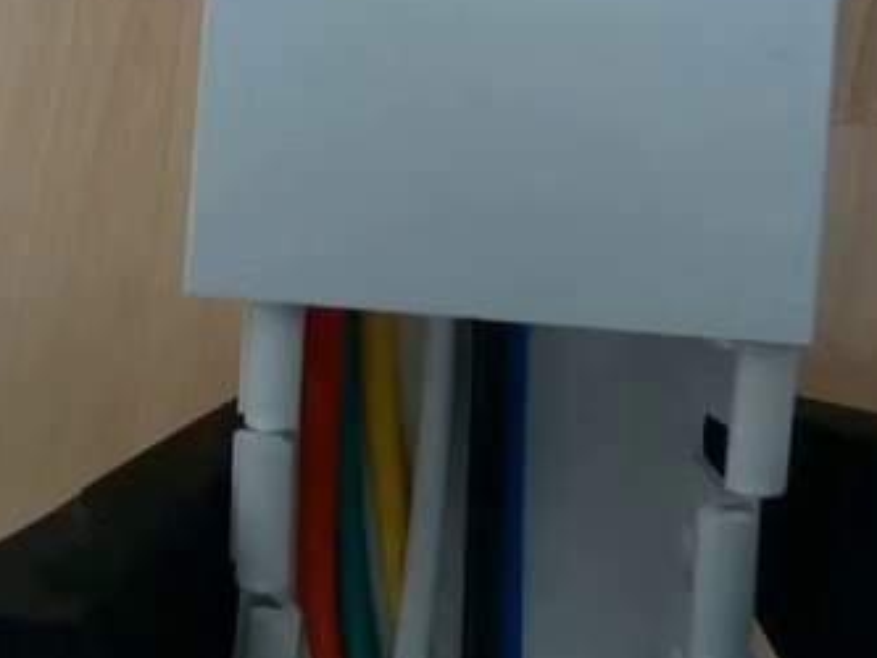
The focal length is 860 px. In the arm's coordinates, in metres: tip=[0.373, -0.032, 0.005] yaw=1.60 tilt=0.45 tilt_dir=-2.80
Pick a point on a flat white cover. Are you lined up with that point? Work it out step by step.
Flat white cover: pixel (520, 56)
Spot straight below the gripper: (493, 423)
Error right in the picture ≈ 0.005 m
Error up in the picture ≈ 0.034 m
Picture right, in the arm's axes = (cos(yaw), sin(yaw)) = (cos(1.60), sin(1.60)) = (-0.029, 1.000)
Picture up, in the arm's axes = (-sin(yaw), cos(yaw)) = (-1.000, -0.029)
Move = error right × picture right + error up × picture up = 0.005 × (-0.029, 1.000) + 0.034 × (-1.000, -0.029) = (-0.034, 0.004) m
Target = tip + move = (0.373, -0.032) + (-0.034, 0.004) = (0.339, -0.028) m
Length of the move = √((-0.034)² + 0.004²) = 0.034 m
Lined up (within 0.02 m)? 0.034 ≥ 0.02, so no
